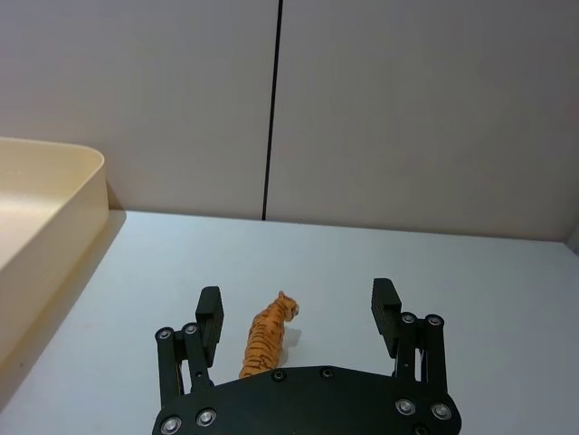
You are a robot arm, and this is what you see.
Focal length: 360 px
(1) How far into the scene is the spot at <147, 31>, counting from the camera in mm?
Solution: about 340 millimeters
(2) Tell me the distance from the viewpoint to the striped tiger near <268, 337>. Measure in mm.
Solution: about 246 millimeters
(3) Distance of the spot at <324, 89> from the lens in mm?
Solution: about 376 millimeters
